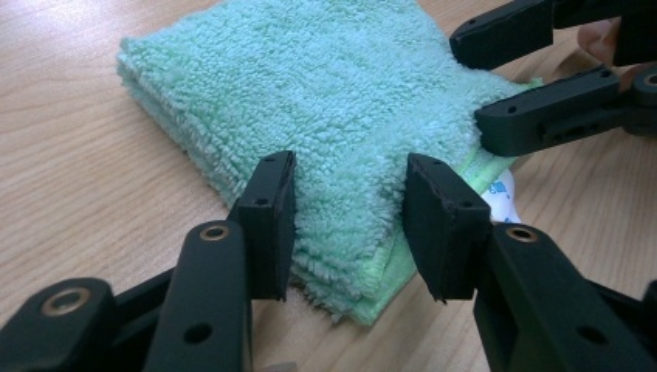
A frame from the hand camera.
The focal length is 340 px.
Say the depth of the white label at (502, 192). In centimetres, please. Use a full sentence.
From the viewpoint of this photo, the white label at (502, 192) is 12.6 centimetres away.
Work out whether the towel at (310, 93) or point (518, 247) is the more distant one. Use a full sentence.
Between the towel at (310, 93) and point (518, 247), the one lying at greater depth is the towel at (310, 93).
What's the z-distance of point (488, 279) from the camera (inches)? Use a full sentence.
Along the camera's viewing axis, point (488, 279) is 2.7 inches out.
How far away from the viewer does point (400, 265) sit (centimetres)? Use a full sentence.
Along the camera's viewing axis, point (400, 265) is 9.4 centimetres out.
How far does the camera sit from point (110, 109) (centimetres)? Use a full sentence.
In camera coordinates, point (110, 109) has a depth of 12.3 centimetres.
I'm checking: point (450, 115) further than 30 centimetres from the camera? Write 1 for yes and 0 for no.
0
